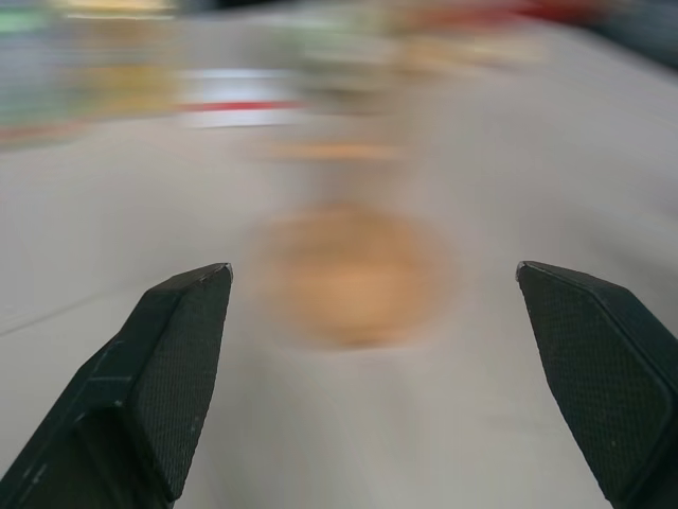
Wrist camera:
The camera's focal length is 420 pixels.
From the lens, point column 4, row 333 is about 25.1 cm away.
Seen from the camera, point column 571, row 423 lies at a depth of 7.9 cm.
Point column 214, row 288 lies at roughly 8.9 cm from the camera.
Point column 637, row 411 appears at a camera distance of 6.1 cm.
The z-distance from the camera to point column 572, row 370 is 7.8 cm.
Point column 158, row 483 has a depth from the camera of 6.4 cm.
